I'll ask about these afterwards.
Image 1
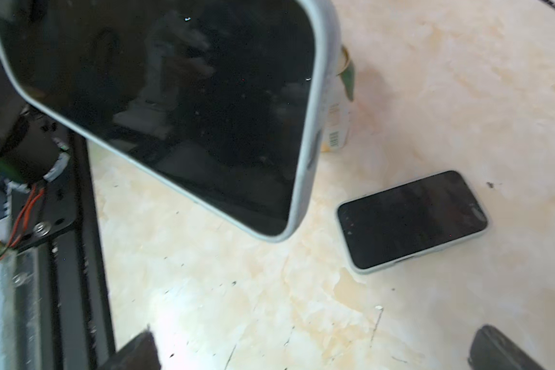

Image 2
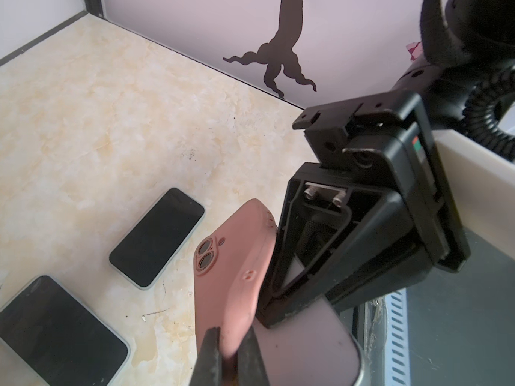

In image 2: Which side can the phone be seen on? left
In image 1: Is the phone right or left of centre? right
